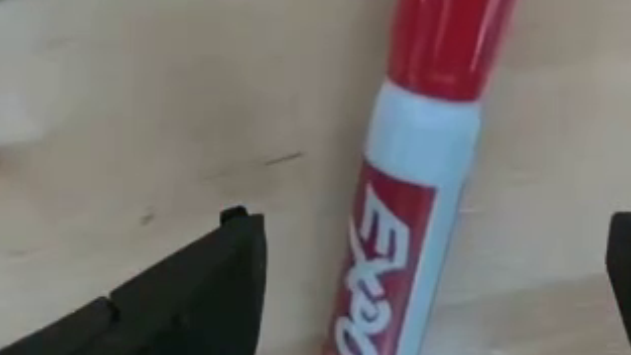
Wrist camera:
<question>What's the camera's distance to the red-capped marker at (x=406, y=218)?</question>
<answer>101 millimeters</answer>
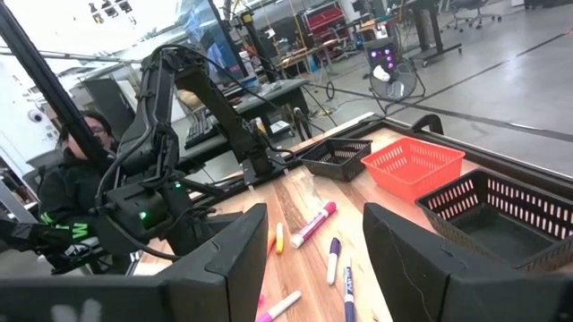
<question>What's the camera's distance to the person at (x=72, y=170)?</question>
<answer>1228 millimeters</answer>
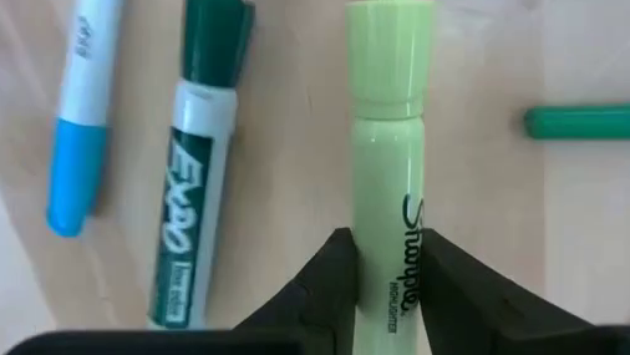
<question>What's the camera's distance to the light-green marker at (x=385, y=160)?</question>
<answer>84 millimeters</answer>
